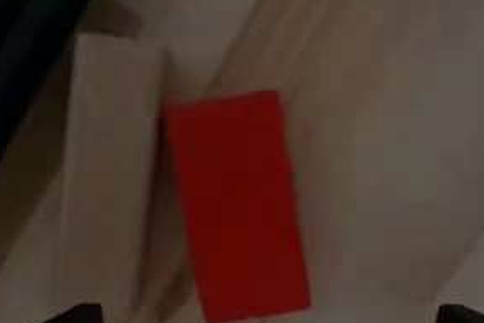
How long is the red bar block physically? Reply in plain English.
2.4 in.
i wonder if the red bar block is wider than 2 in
Nope
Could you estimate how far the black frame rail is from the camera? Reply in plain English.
The black frame rail sits about 5.6 in away.
